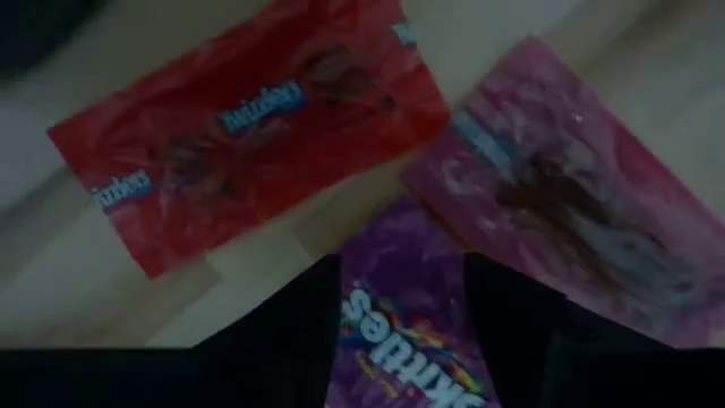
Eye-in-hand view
> What is the depth value of the magenta packet at (578, 221) in cm?
11.7 centimetres
> Estimate depth: the surface at (144, 122). [cm]
11.5 centimetres
> I need to know: is the surface at (288, 280) over 5 centimetres from the camera?
yes
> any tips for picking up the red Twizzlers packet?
Pinch it gently near an edge or a raised fold, since it's a thin, flexible wrapper lying flat.
> What's the distance to the surface at (272, 96) from the camera position in cm?
11.2 centimetres
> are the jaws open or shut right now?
They're open, with a clear gap between the two fingers.
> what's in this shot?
A dim view of a red Twizzlers packet, a purple Skittles packet and a pink wrapper on a light wood-look surface, with dark gripper fingers at the bottom.
